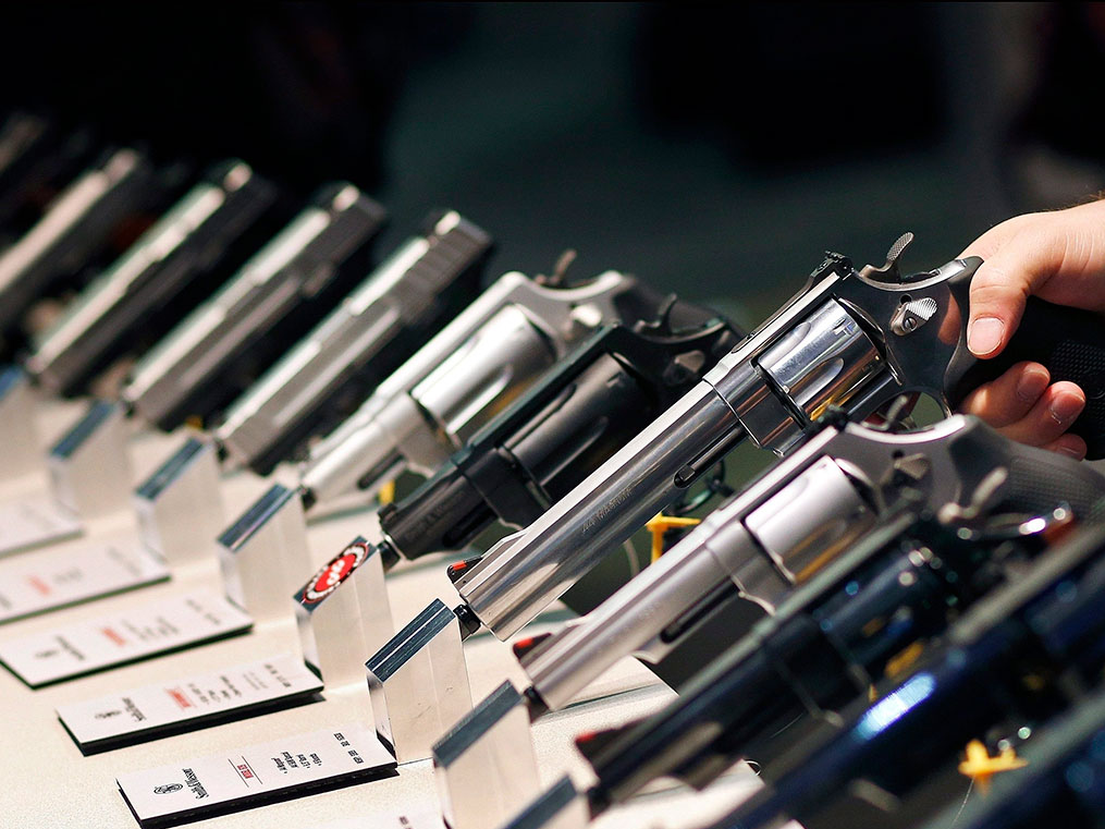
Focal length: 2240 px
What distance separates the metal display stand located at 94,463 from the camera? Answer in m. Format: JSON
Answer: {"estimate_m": 1.400}
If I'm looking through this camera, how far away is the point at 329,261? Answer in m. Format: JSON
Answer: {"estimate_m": 1.455}
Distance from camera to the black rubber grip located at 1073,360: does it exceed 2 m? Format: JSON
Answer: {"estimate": false}
